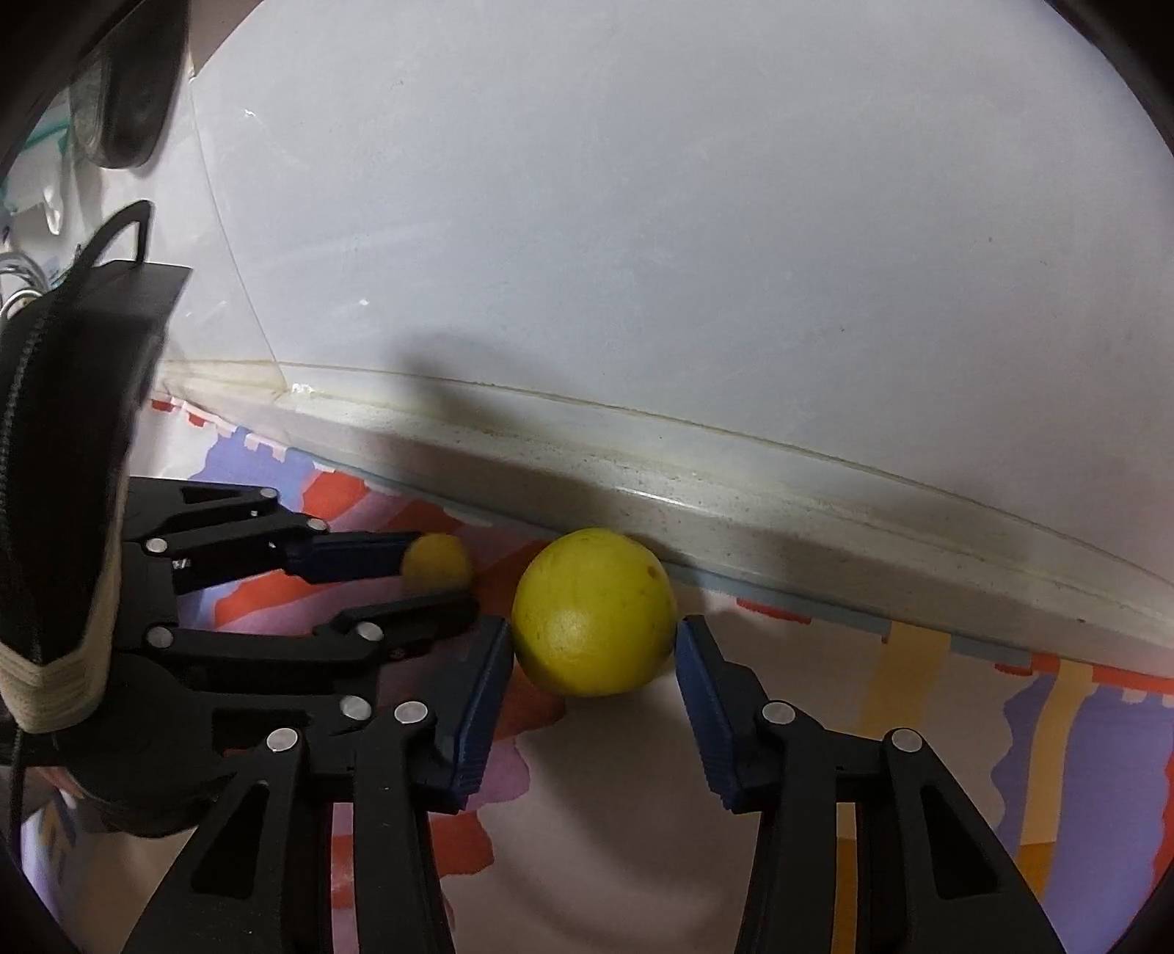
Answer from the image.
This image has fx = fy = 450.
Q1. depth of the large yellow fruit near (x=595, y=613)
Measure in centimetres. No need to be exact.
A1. The large yellow fruit near (x=595, y=613) sits about 11 centimetres away.

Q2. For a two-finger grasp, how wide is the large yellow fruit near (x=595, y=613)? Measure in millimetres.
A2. 43 millimetres or so.

